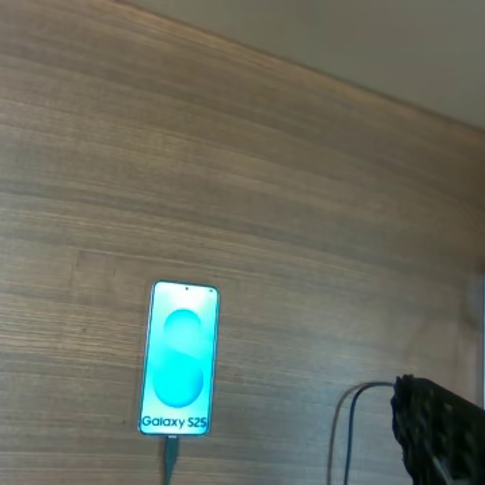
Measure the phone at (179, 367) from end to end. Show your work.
True size ≈ 14.5 cm
Edge pixels: (173, 434), (187, 283)
Apparent size = √((187 - 173)² + (434 - 283)²) = 152 px
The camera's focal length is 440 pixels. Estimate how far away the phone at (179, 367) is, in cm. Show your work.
Distance = focal length · true size / apparent size = 440 · 14.5 / 152 = 42.0 cm
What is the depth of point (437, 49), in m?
0.497
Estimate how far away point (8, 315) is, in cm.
39.6
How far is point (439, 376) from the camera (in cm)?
53.8
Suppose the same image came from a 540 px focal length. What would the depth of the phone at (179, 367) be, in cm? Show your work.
Distance = focal length · true size / apparent size = 540 · 14.5 / 152 = 51.5 cm
